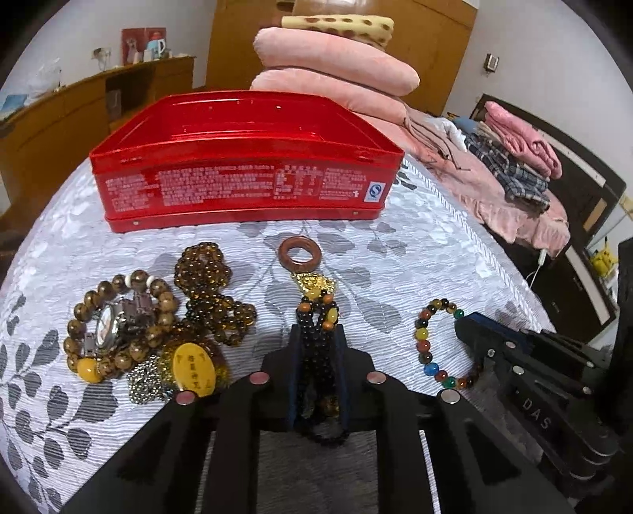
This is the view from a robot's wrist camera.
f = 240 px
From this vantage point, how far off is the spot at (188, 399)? 6.2cm
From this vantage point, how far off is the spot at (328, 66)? 65.4cm
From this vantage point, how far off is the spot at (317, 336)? 11.6cm
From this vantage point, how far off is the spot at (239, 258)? 15.3cm
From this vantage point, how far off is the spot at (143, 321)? 9.5cm
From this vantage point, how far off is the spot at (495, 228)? 82.8cm
